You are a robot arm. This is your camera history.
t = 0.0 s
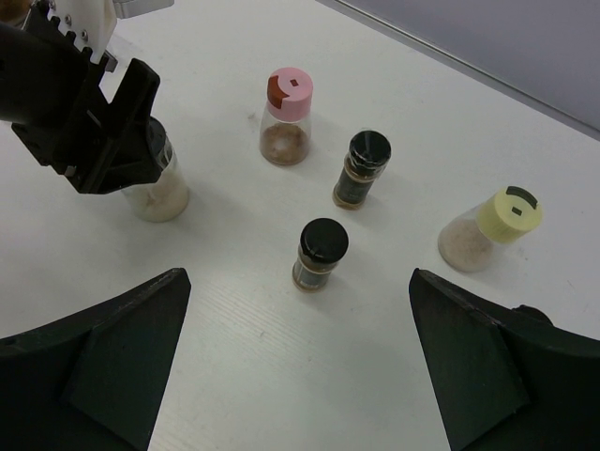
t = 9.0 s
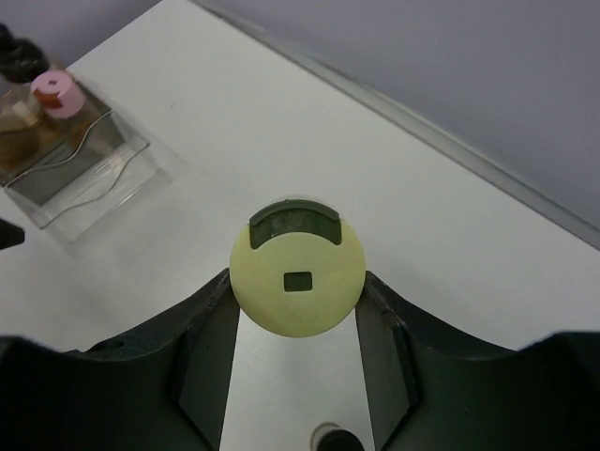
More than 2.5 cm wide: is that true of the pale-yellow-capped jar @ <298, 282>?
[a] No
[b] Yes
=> [b]
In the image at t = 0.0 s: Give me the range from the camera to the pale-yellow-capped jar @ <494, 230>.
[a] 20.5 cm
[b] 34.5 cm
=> [b]
